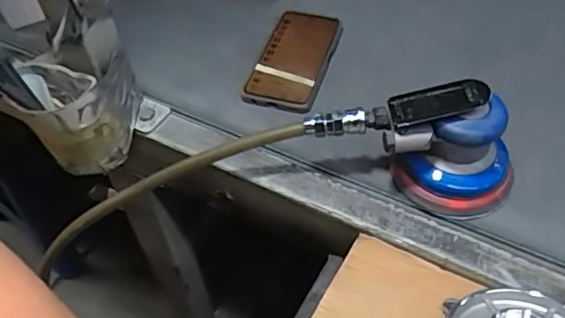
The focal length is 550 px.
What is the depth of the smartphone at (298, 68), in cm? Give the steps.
Opposite edges: (313, 14), (273, 107)
Real size across the view ≈ 11.6 cm
Size in pixels = √((313 − 273)² + (107 − 14)²) = 101 px
Depth = focal length × real size ÷ size in pixels = 550 × 11.6 ÷ 101 = 63.2 cm
